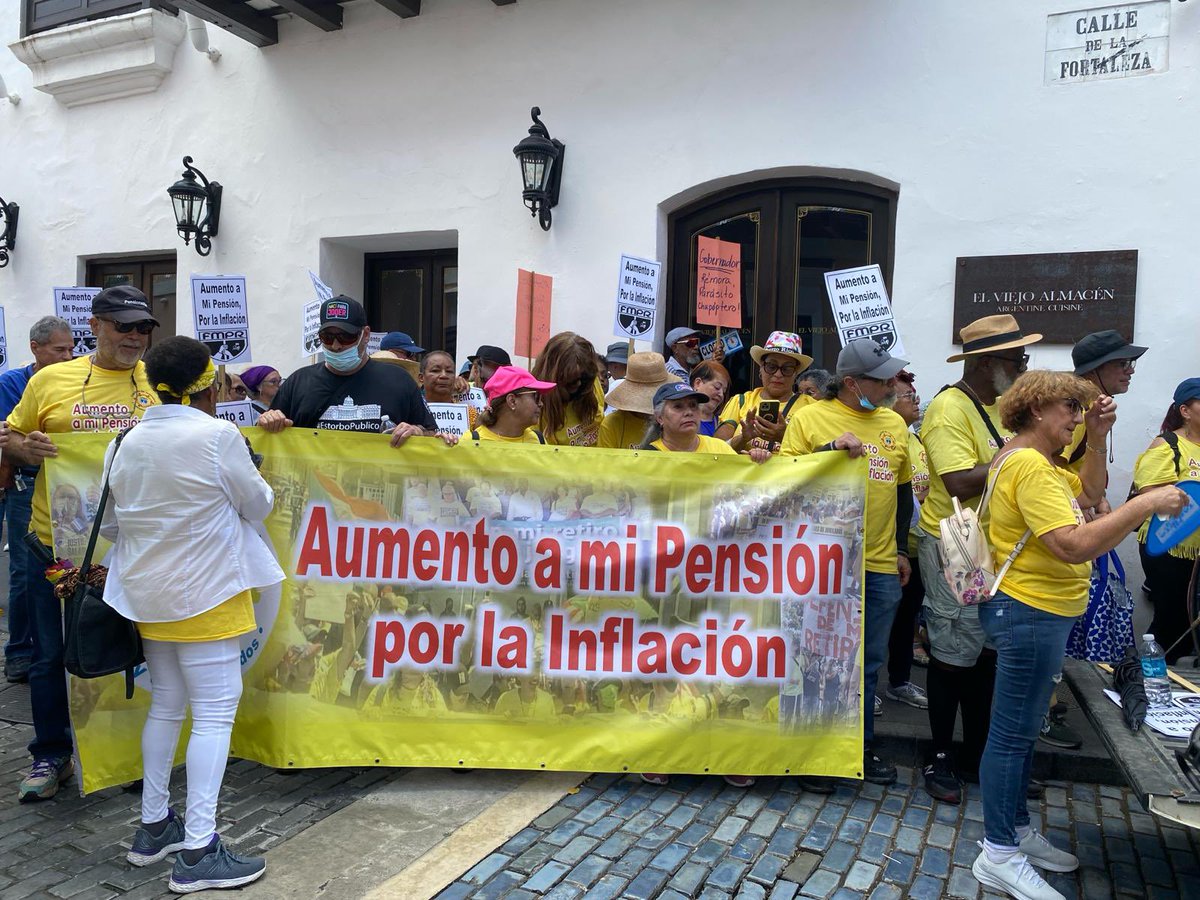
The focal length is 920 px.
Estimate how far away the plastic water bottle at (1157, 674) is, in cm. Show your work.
Edges: (1148, 633), (1160, 705)
Actual size ≈ 31.5 cm
Apparent size = sqrt((1160 - 1148)^2 + (705 - 633)^2) = 73 px
Depth = focal length * actual size / apparent size = 920 * 31.5 / 73 = 397.0 cm
